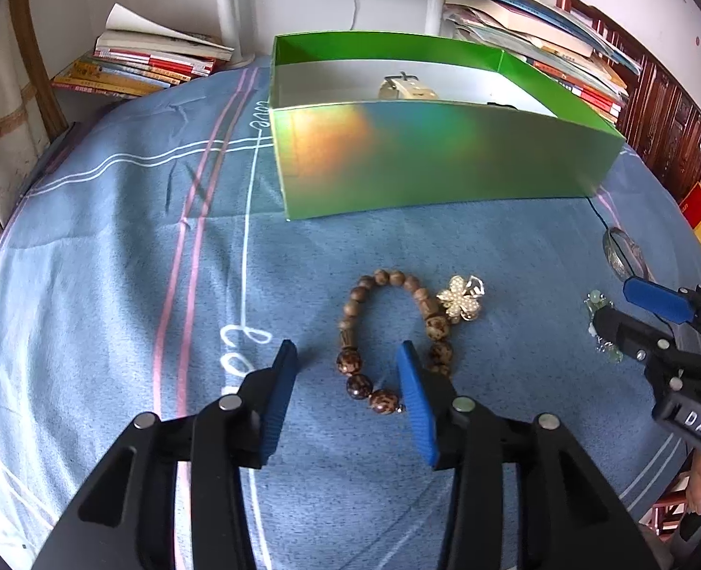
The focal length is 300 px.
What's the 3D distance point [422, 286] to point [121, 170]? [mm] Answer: 276 millimeters.
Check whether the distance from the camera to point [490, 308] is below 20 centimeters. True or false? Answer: True.
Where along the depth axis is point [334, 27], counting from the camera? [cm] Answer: 38.7 centimeters.
